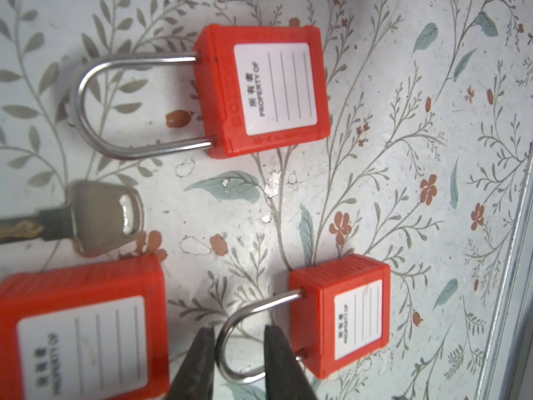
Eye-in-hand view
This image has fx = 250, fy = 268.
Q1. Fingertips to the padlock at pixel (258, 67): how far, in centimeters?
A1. 9.1 cm

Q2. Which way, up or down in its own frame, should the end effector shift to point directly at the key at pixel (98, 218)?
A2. up

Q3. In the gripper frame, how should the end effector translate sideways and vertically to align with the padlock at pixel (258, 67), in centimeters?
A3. right by 0.7 cm and up by 8.5 cm

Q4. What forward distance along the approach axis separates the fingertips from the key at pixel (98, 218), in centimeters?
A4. 1.3 cm

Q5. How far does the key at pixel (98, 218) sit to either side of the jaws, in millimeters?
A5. left by 47 mm

